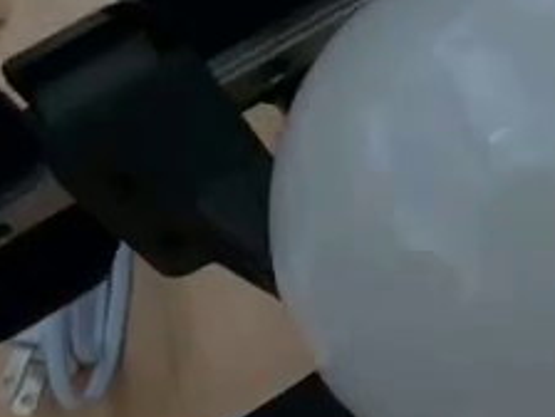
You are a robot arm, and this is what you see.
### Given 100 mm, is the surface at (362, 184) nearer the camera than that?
Yes

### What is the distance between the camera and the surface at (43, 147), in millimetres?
139

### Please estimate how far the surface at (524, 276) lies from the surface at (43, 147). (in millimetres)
91

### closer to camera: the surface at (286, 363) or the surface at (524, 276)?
surface at (524, 276)

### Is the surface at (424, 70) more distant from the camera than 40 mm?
Yes

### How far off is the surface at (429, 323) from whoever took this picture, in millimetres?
74

